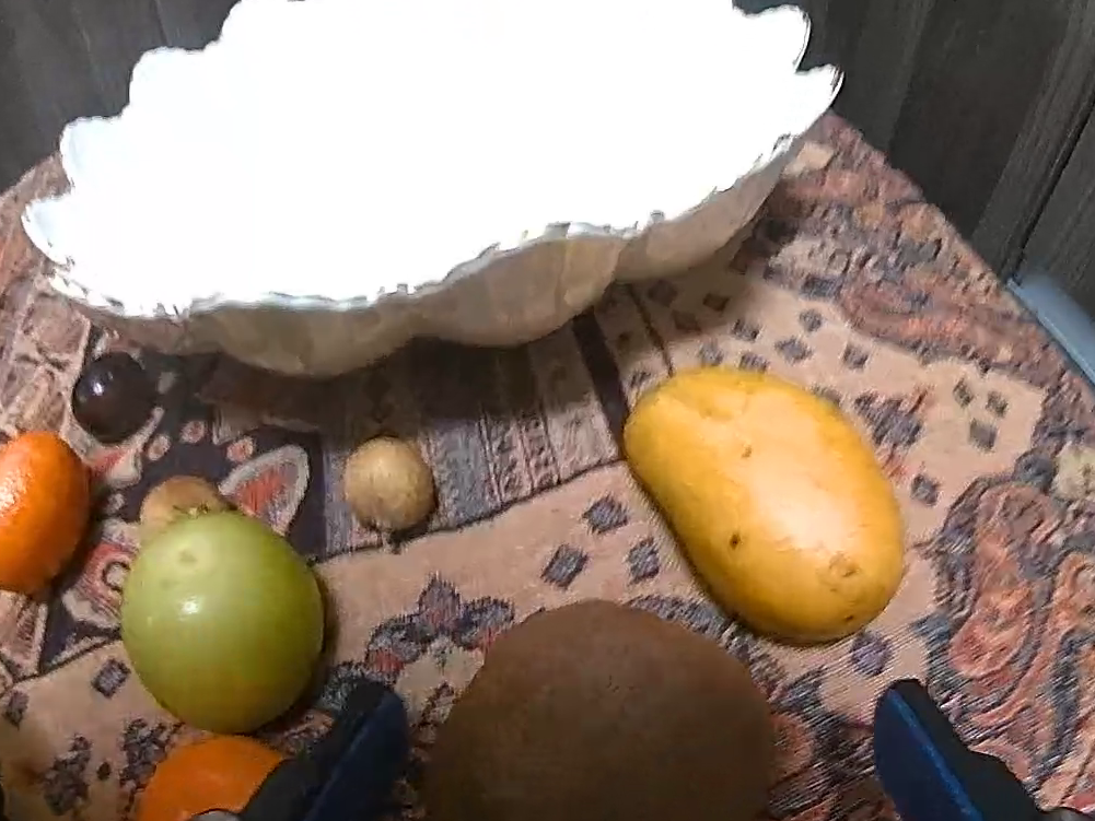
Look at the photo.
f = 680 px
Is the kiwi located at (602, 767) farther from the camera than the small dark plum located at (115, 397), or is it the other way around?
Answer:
The small dark plum.
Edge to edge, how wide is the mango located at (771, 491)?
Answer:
47 mm.
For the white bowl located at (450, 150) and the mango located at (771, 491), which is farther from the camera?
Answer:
The white bowl.
